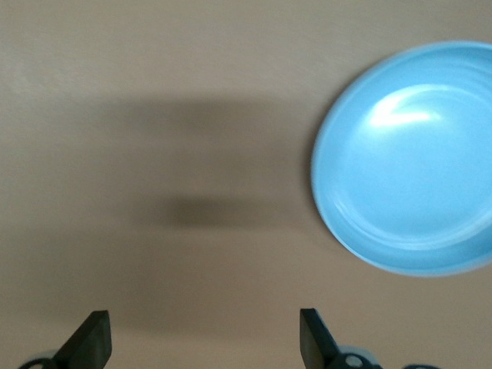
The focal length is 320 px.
Operator: How do I reposition the tool tip sideways and up or down so it's aimed at the blue plate at (402, 159), in millimetres?
Robot: right 169, up 78
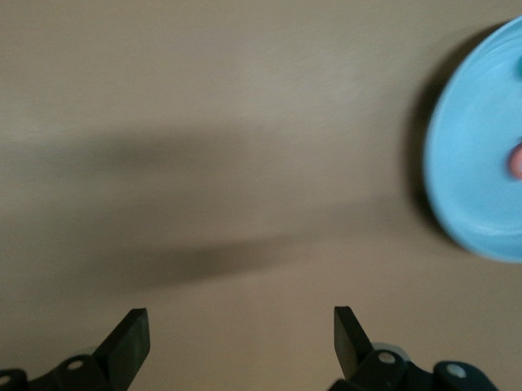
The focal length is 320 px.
Operator: How do I reposition the tool tip sideways and up or down so it's aimed at the blue plate at (474, 189), in millimetres?
Robot: right 192, up 54
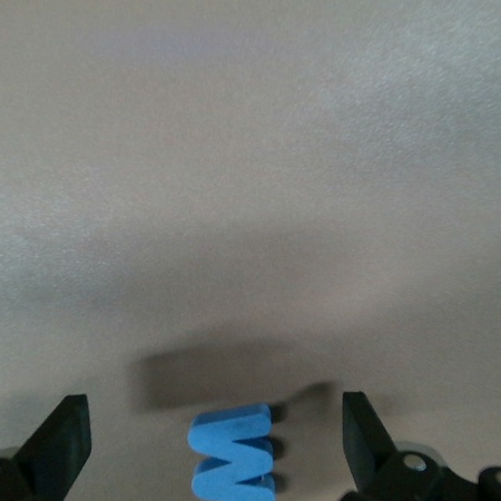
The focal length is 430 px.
Operator: How do I reposition the tool tip sideways and up or down so it's aimed at the small blue foam letter at (234, 477), in millimetres?
Robot: right 7, down 27
